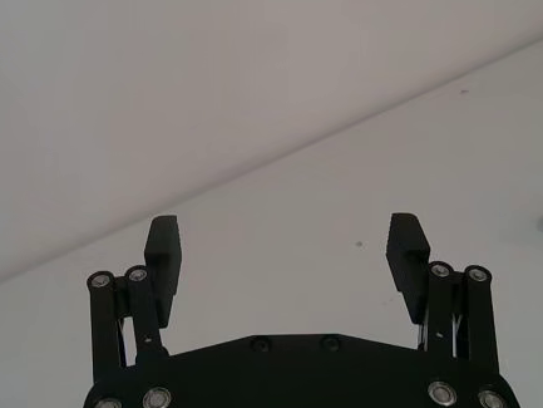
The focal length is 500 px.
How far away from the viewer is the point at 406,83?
0.556m

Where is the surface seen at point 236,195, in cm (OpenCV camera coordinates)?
(-3.4, -0.9, 47.5)

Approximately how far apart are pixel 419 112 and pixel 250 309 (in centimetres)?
30.1

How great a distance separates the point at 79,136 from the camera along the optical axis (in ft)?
1.283

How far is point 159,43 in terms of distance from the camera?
396 millimetres

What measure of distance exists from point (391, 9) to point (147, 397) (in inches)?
19.04

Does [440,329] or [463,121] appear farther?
[463,121]

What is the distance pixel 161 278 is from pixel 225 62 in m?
0.321

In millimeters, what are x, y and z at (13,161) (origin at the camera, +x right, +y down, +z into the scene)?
(-198, -33, 374)

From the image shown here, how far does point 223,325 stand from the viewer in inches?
13.86

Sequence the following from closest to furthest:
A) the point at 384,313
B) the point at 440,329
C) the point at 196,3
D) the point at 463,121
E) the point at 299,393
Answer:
the point at 299,393 < the point at 440,329 < the point at 384,313 < the point at 196,3 < the point at 463,121

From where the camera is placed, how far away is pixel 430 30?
1.749ft

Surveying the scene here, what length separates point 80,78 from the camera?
372 millimetres

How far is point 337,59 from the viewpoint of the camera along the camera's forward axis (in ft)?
1.635

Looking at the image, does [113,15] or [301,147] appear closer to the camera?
[113,15]

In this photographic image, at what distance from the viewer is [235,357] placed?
11.2 cm

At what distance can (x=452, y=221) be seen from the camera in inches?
14.96

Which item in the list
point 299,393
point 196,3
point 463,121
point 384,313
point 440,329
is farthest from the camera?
point 463,121

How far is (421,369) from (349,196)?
1.100 ft

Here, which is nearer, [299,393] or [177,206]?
[299,393]

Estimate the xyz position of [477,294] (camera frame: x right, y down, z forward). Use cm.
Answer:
(5.8, 2.5, 14.2)

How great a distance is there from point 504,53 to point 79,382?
593 millimetres

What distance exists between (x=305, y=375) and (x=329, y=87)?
1.434ft
